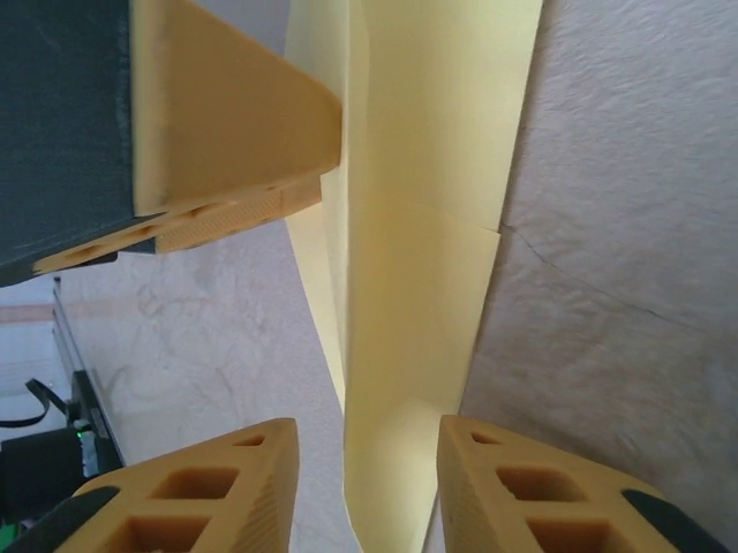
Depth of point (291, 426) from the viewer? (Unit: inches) 3.4 inches
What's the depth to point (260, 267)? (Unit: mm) 168 millimeters
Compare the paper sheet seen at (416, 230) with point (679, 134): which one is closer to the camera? Point (679, 134)
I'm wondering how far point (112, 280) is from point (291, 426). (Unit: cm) 32.1 centimeters
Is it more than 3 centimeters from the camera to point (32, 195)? Yes
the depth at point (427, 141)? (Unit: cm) 10.2 centimeters
